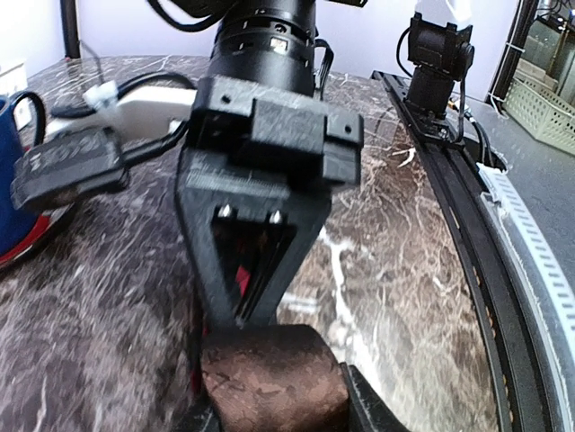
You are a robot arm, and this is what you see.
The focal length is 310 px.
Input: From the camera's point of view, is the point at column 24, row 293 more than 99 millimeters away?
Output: yes
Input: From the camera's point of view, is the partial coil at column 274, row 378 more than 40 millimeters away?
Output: yes
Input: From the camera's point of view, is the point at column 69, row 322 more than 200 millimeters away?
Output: no
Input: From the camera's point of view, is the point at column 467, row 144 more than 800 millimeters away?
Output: no
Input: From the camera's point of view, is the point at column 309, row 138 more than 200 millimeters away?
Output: no
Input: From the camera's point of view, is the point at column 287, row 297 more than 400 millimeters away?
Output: no
